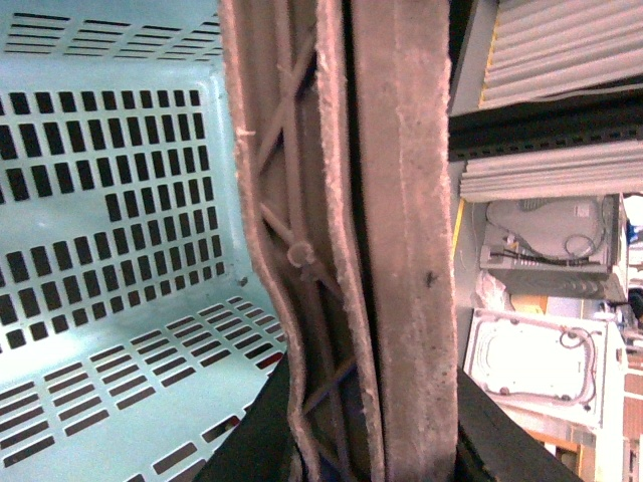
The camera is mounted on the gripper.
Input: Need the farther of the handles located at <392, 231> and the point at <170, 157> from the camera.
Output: The point at <170, 157>.
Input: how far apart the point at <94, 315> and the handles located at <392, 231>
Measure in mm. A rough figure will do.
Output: 316 millimeters.
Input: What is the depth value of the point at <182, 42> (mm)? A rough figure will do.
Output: 267 millimeters.
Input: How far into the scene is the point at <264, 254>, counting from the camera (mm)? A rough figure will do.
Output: 75 millimeters.
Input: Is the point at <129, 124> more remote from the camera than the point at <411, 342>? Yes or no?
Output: Yes.
